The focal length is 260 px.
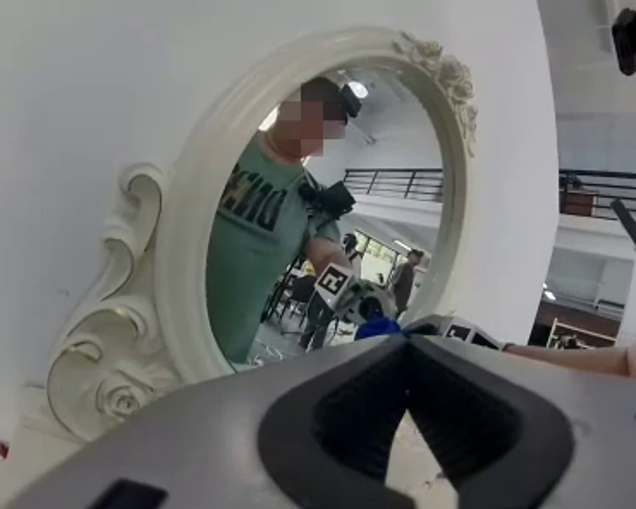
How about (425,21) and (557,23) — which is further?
(557,23)

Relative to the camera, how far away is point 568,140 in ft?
11.253

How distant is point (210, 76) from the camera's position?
0.810ft

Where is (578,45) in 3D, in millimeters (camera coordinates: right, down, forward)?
(4031, -3414, 1919)

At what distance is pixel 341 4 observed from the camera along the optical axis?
0.900ft

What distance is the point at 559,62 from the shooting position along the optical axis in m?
2.441

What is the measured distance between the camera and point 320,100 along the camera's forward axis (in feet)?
1.034

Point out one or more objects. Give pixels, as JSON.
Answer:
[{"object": "mirror", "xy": [320, 234]}]

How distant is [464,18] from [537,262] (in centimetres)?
127.1

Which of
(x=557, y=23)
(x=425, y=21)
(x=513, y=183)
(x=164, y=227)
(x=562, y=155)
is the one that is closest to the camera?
(x=164, y=227)

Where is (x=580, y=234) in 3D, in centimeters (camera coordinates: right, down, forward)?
(342.4, -12.1, 230.6)

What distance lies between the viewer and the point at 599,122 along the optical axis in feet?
8.476

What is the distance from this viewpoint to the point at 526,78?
64.2cm

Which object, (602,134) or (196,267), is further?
(602,134)

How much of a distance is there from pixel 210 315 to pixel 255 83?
260 mm

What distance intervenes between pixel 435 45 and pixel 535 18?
1.158 metres

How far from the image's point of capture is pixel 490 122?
0.533 metres

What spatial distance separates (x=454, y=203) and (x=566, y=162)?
6.367 metres
